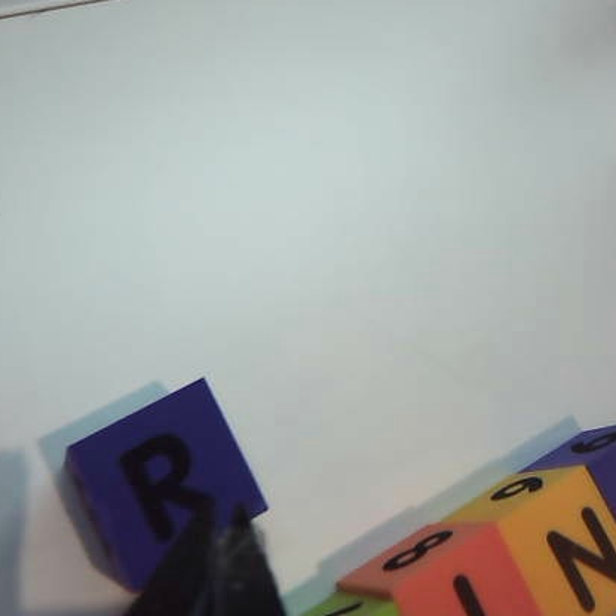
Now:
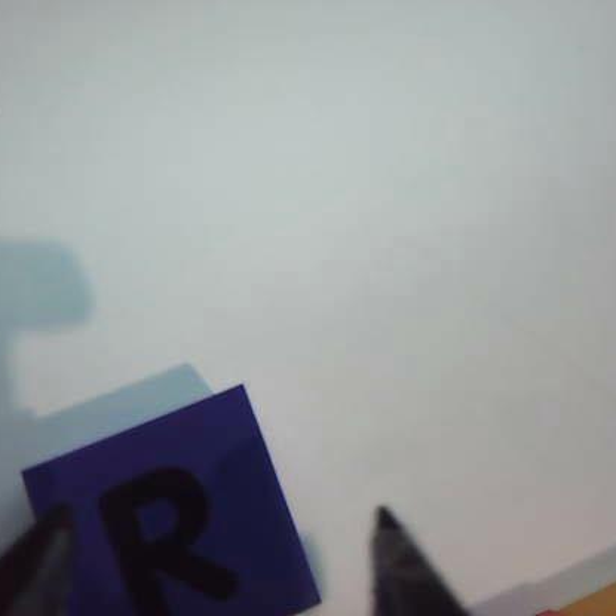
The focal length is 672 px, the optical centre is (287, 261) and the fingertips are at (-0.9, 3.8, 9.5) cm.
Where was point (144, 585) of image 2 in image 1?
[155, 509]
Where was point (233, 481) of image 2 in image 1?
[205, 438]
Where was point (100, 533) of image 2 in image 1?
[123, 480]
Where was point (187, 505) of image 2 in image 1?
[177, 456]
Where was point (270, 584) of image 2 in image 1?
[235, 500]
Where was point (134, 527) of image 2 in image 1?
[144, 474]
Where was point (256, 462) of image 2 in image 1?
[217, 425]
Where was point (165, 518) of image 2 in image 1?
[164, 466]
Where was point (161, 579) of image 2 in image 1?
[165, 504]
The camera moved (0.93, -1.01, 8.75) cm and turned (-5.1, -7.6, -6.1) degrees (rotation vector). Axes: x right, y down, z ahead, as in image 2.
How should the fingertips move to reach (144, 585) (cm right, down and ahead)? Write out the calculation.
In image 1: (155, 509)
Lens distortion: small
Corrected for the turn = (155, 509) rotated by (5.1, 7.6, 6.1) degrees = (227, 429)
Shift in y = 429 − 585 = -156 px
Pixels from centre = 429 − 261 = 168 px
Depth = (focal length × move down − pixels from centre × move ahead) ÷ shift = (672 × (-1.01) − 168 × 8.75) ÷ (-156) = (-678.72 − 1470) ÷ (-156) = -2148.72 ÷ (-156) = 13.8 cm
Right of the camera = (x − centre x) × depth ÷ focal length = (144 − 287) × 13.8 ÷ 672 = -2.9 cm
Down from the camera = (y − centre y) × depth ÷ focal length = (585 − 261) × 13.8 ÷ 672 = 6.7 cm
Offset = (right, down, depth) − fingertips = (-2.9, 6.7, 13.8) − (-0.9, 3.8, 9.5) = (-2.0, 2.9, 4.3) cm
Between the fingers? no
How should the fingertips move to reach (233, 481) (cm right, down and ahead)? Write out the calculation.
In image 1: (205, 438)
Lens distortion: small
Corrected for the turn = (205, 438) rotated by (5.1, 7.6, 6.1) degrees = (280, 369)
Shift in y = 369 − 481 = -112 px
Pixels from centre = 369 − 261 = 108 px
Depth = (focal length × move down − pixels from centre × move ahead) ÷ shift = (672 × (-1.01) − 108 × 8.75) ÷ (-112) = (-678.72 − 945) ÷ (-112) = -1623.72 ÷ (-112) = 14.5 cm
Right of the camera = (x − centre x) × depth ÷ focal length = (233 − 287) × 14.5 ÷ 672 = -1.2 cm
Down from the camera = (y − centre y) × depth ÷ focal length = (481 − 261) × 14.5 ÷ 672 = 4.7 cm
Offset = (right, down, depth) − fingertips = (-1.2, 4.7, 14.5) − (-0.9, 3.8, 9.5) = (-0.3, 0.9, 5.0) cm
Between the fingers? no
